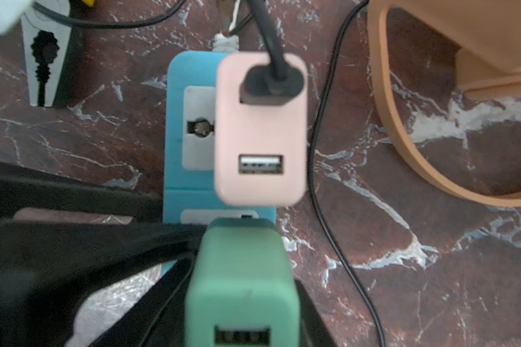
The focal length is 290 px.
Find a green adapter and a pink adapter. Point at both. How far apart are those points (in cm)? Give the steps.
Green adapter: pixel (242, 307), depth ~ 6.3 cm
Pink adapter: pixel (259, 132), depth ~ 7.9 cm
Offset in the image plane ~ 3.7 cm
Depth offset = 7.9 - 6.3 = 1.6 cm
Straight-line distance = sqrt(offset in the image plane**2 + depth offset**2) = sqrt(3.7**2 + 1.6**2) = 4.0 cm
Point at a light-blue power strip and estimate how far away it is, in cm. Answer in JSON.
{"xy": [193, 204], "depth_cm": 12.3}
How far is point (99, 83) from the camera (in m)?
0.151
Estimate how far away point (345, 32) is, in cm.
15.8
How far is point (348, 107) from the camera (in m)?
0.158
